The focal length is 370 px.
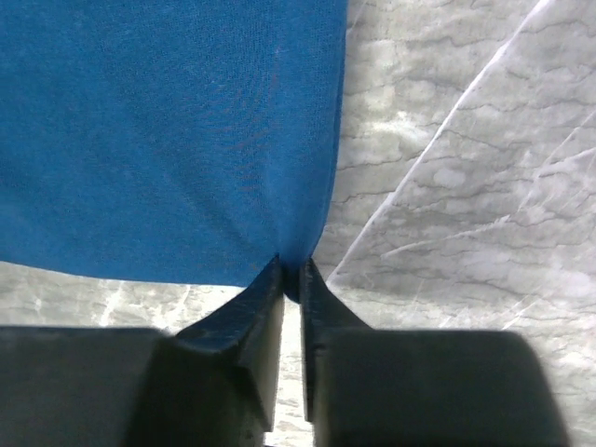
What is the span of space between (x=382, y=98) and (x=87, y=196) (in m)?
0.119

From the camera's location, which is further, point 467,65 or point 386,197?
point 386,197

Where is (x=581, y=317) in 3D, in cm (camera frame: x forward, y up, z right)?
(14.5, -3.8, 11.1)

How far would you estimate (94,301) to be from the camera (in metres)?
0.185

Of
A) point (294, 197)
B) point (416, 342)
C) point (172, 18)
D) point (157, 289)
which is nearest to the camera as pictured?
point (416, 342)

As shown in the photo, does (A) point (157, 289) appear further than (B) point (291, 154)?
Yes

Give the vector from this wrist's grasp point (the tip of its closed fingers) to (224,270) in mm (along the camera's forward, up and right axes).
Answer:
(9, -3, -30)

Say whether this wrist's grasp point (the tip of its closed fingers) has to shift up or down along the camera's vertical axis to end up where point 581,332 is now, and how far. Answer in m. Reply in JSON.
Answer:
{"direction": "down", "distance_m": 0.028}

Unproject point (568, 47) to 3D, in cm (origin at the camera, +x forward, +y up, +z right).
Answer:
(9.8, 4.8, 7.1)

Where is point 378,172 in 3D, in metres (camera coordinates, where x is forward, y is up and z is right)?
(0.126, 0.017, 0.025)

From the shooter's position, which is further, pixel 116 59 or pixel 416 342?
pixel 116 59

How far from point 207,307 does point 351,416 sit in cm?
15.6

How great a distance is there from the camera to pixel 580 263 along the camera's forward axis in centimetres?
13.2

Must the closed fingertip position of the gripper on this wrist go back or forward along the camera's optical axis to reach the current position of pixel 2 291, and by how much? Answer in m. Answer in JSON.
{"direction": "forward", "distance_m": 0.044}

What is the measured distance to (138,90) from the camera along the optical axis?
0.118m

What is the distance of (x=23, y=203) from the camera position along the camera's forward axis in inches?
5.90

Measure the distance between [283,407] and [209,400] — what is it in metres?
0.175

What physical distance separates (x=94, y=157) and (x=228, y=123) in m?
0.055

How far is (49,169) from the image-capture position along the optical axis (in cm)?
13.9

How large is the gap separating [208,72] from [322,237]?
0.071m

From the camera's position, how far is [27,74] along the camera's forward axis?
11.8 cm

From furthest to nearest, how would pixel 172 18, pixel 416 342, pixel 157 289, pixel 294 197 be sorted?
pixel 157 289
pixel 294 197
pixel 172 18
pixel 416 342

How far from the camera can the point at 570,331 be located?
0.150m

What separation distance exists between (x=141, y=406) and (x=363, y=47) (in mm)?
104

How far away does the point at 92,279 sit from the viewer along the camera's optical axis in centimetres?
17.7

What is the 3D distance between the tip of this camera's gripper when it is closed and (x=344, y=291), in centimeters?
2.5

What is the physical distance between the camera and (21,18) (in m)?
0.110
